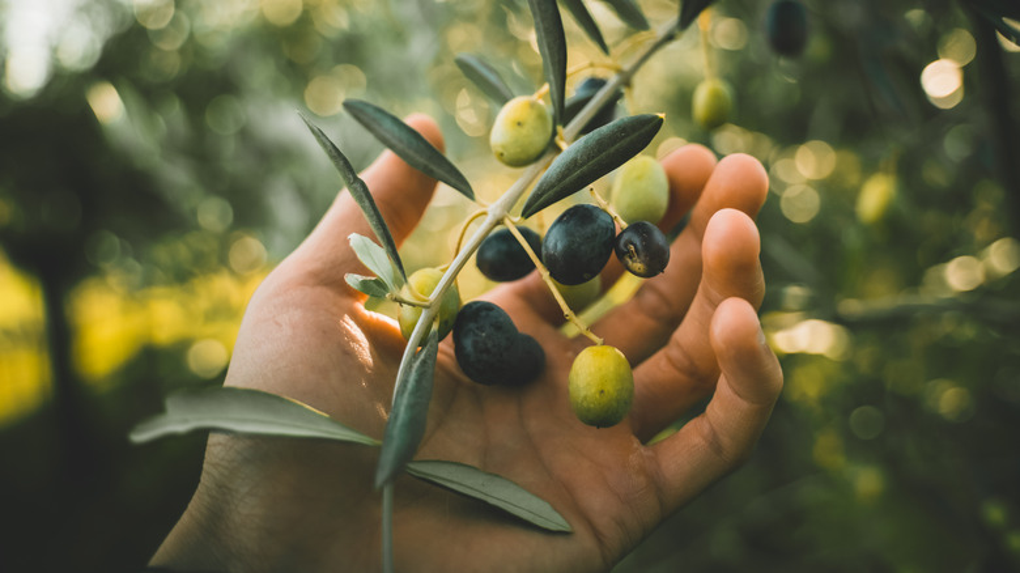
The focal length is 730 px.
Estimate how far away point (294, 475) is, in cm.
19.6
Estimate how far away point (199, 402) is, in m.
0.157
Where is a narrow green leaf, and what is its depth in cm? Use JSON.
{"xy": [245, 416], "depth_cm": 15.8}
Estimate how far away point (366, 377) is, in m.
0.225
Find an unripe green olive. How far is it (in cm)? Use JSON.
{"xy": [600, 386], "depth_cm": 19.3}
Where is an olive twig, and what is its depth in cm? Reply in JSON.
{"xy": [551, 284], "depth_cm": 18.5}
